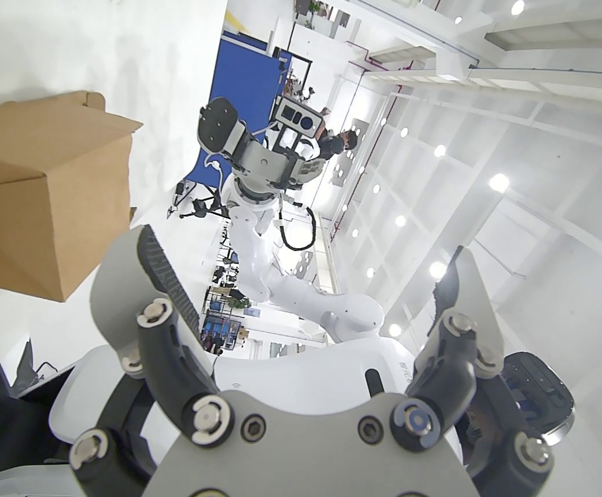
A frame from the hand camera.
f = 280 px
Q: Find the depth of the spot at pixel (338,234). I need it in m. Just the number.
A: 8.23
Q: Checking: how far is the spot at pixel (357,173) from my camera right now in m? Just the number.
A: 7.67
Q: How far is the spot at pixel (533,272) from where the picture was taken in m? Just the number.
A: 4.01
